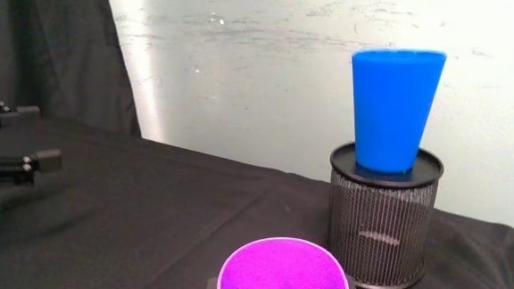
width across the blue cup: 5.0 cm.
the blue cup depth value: 22.6 cm.
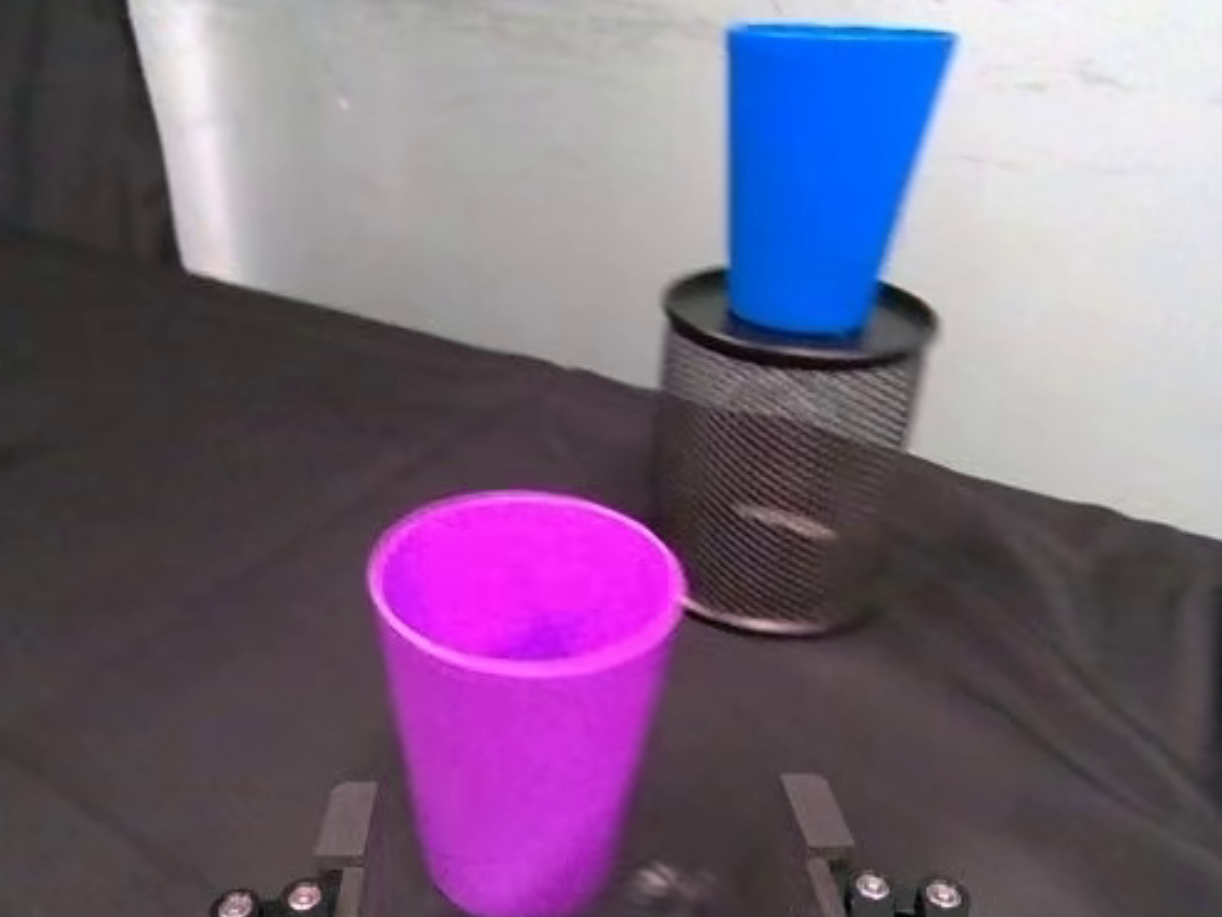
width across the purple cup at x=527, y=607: 5.4 cm.
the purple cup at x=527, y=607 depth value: 23.5 cm.
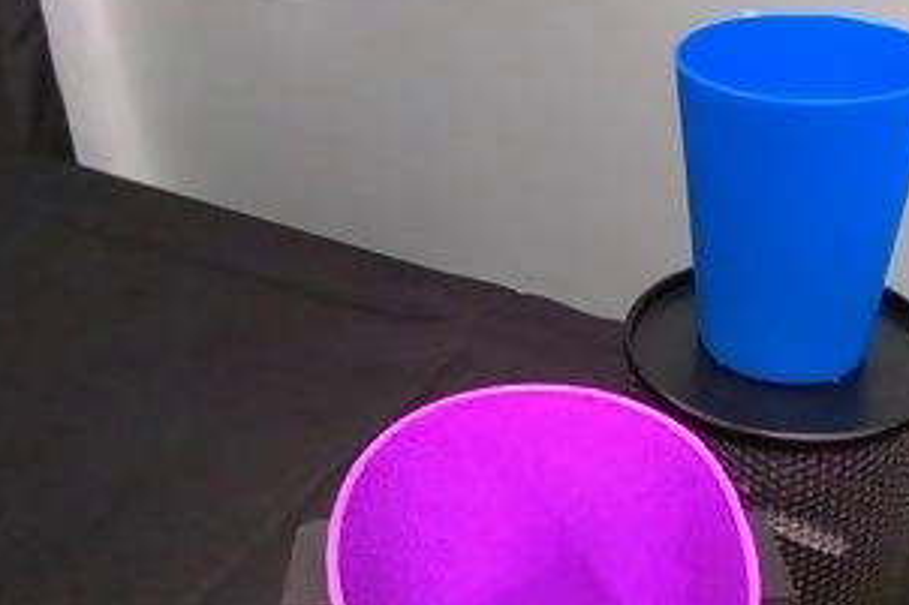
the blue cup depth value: 26.1 cm.
